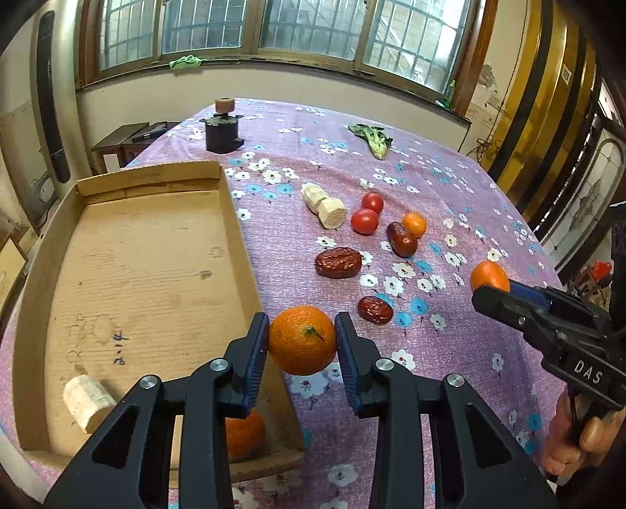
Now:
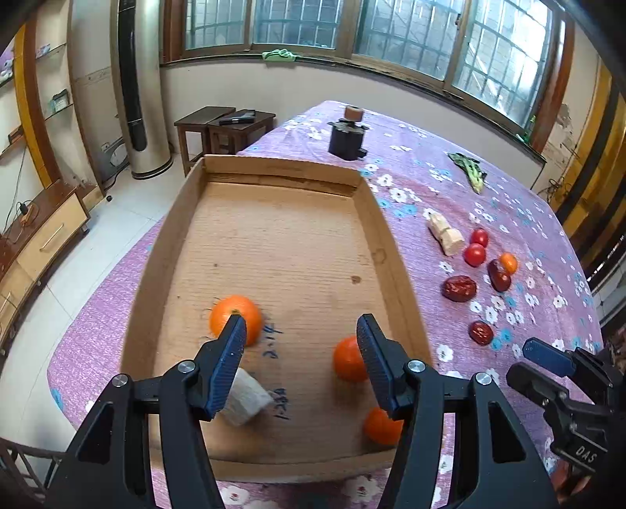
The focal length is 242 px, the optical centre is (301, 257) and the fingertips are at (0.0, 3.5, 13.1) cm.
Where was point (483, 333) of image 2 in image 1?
[374, 310]
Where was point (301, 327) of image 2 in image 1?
[143, 331]
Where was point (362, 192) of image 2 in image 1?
[221, 183]
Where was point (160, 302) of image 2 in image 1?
[40, 327]
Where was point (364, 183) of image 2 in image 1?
[223, 173]
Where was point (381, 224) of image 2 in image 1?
[230, 212]
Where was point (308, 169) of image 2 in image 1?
[165, 171]
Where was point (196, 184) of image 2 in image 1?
[71, 210]
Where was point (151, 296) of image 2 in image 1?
[31, 324]
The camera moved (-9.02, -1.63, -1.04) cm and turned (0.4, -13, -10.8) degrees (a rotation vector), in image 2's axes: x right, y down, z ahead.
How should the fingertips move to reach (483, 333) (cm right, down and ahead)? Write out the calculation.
Same point in image 1: (374, 310)
Lens distortion: too large to triangulate
Depth by eye ≈ 18.2 cm
Right of the camera ≈ 18.2 cm
Down from the camera ≈ 7.6 cm
From the fingertips = (right, down, depth) - fingertips = (18.2, 7.6, 18.2) - (0.0, 3.5, 13.1) = (18.2, 4.1, 5.1) cm
Between the fingers? no
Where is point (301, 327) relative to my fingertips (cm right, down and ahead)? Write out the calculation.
Same point in image 1: (143, 331)
Lens distortion: too large to triangulate
Depth by eye ≈ 18.2 cm
Right of the camera ≈ 0.0 cm
Down from the camera ≈ 5.5 cm
From the fingertips = (right, down, depth) - fingertips = (0.0, 5.5, 18.2) - (0.0, 3.5, 13.1) = (0.0, 2.0, 5.1) cm
Between the fingers? no
